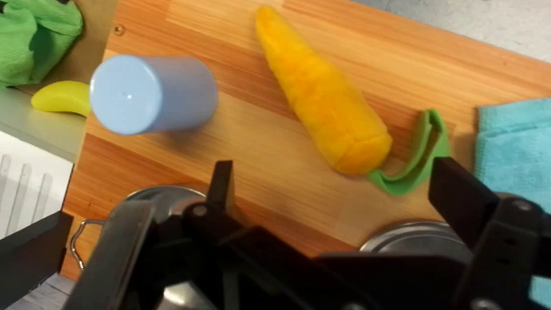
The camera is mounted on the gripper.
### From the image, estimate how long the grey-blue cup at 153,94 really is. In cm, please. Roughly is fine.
8 centimeters

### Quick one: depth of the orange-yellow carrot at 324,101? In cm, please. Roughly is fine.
19 centimeters

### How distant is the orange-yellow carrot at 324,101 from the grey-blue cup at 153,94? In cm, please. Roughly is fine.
9 centimeters

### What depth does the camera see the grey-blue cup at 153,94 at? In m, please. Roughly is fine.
0.18 meters

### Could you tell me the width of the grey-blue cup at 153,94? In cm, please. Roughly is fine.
4 centimeters

